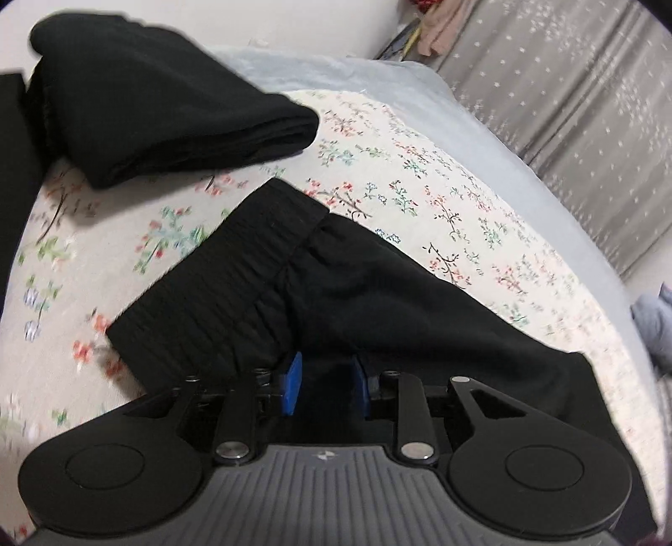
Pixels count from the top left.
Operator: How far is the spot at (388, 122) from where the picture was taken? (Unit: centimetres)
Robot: The range from the camera to the spot at (388, 122) is 40.3 cm.
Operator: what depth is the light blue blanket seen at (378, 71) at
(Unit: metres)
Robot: The light blue blanket seen at (378, 71) is at a depth of 0.659 m.
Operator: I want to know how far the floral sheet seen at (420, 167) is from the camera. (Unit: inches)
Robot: In this image, the depth of the floral sheet seen at (420, 167) is roughly 13.5 in.
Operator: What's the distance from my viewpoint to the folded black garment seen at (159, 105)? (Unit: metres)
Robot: Measured from the camera, the folded black garment seen at (159, 105) is 0.129 m away.
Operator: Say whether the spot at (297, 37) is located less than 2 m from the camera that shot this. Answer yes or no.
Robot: Yes.
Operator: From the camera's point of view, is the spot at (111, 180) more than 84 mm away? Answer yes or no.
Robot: Yes.
